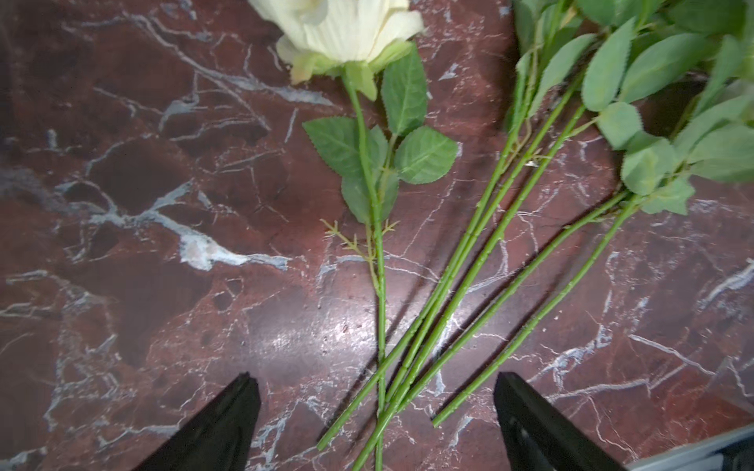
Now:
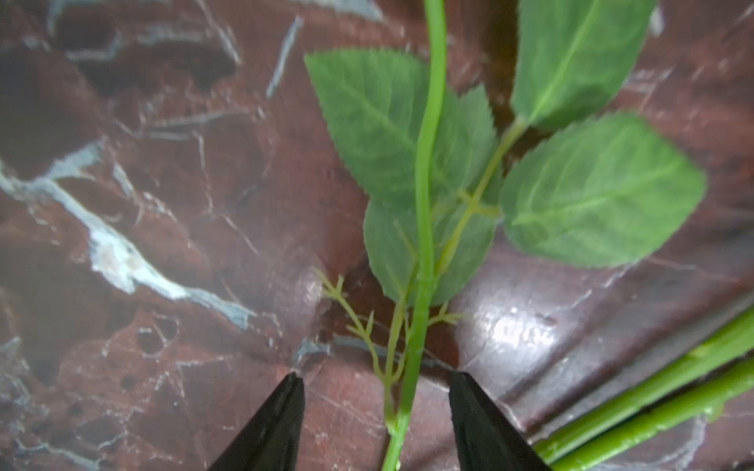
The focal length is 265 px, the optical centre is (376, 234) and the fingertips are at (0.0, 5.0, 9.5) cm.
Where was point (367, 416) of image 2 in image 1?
[364, 300]
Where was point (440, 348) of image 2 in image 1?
[390, 247]
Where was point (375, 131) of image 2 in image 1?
[339, 149]
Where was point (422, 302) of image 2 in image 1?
[377, 219]
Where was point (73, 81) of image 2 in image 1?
[173, 151]
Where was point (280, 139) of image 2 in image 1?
[294, 161]
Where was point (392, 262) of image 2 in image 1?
[358, 205]
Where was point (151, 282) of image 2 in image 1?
[223, 258]
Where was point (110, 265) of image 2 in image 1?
[194, 255]
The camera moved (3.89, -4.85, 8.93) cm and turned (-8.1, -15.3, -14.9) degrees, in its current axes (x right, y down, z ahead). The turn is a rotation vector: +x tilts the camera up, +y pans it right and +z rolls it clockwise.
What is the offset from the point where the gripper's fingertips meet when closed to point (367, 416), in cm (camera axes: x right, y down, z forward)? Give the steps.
Match in image 1: (364, 300)
Lens distortion: small
With the camera's turn undone = (364, 300) rotated by (8.1, 15.3, 14.9) degrees = (423, 266)
Parallax in y = 266 - 416 = -150 px
Pixels from centre = 266 - 234 = 32 px
Depth = (focal length · move down - pixels from centre · move ahead) / parallax = (265 · (-4.85) - 32 · 8.93) / (-150) = (-1285.25 - 285.76) / (-150) = -1571.01 / (-150) = 10.5 cm
Right of the camera ≈ -0.4 cm
Down from the camera ≈ 6.8 cm
Offset = (right, down, depth) - fingertips = (-0.4, 6.8, 10.5) - (0.0, 5.0, 9.5) = (-0.4, 1.8, 1.0) cm
If I closed now, would that point be between the fingertips? no
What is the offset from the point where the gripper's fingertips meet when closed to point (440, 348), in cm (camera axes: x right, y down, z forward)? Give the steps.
Match in image 1: (390, 247)
Lens distortion: small
With the camera's turn undone = (390, 247) rotated by (8.1, 15.3, 14.9) degrees = (464, 222)
Parallax in y = 222 - 348 = -126 px
Pixels from centre = 222 - 234 = -12 px
Depth = (focal length · move down - pixels from centre · move ahead) / parallax = (265 · (-4.85) - (-12) · 8.93) / (-126) = (-1285.25 - (-107.16)) / (-126) = -1178.09 / (-126) = 9.3 cm
Right of the camera ≈ 2.3 cm
Down from the camera ≈ 3.8 cm
Offset = (right, down, depth) - fingertips = (2.3, 3.8, 9.3) - (0.0, 5.0, 9.5) = (2.3, -1.2, -0.2) cm
If I closed now, would that point be between the fingertips? maybe
